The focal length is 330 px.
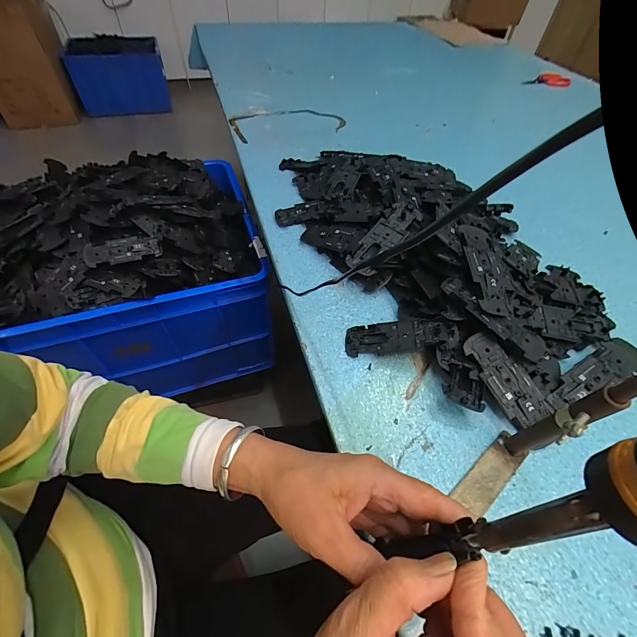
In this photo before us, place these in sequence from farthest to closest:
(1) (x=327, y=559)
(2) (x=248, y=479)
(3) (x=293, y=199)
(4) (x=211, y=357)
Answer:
(4) (x=211, y=357), (3) (x=293, y=199), (2) (x=248, y=479), (1) (x=327, y=559)

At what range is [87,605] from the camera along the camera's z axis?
0.276 meters

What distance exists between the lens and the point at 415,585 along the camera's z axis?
0.159 metres

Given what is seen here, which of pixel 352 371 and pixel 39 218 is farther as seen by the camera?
pixel 39 218

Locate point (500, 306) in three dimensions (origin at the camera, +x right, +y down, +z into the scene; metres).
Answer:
(0.200, -0.013, 0.366)

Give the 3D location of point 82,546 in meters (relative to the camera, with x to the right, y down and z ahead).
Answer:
(-0.217, 0.210, 0.306)

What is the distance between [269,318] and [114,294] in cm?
30.7

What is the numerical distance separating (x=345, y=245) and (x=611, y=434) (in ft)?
1.218

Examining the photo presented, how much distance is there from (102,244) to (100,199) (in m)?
0.116

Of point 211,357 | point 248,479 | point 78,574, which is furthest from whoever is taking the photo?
point 211,357

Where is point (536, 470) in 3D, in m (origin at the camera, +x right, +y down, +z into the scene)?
(0.210, 0.147, 0.320)

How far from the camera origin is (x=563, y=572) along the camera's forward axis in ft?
0.890

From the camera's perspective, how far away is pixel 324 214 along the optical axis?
51.7cm

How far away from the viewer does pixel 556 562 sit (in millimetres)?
276

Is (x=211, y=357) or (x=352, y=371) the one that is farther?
(x=211, y=357)

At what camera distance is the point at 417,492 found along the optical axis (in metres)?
0.207

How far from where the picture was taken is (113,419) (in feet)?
0.866

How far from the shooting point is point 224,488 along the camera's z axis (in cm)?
25.7

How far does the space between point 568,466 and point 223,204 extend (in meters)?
0.755

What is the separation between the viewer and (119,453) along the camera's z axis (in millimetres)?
264

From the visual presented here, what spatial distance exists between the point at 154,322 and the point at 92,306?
3.96 inches

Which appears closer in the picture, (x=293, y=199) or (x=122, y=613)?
(x=122, y=613)

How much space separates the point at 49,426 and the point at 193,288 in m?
0.387
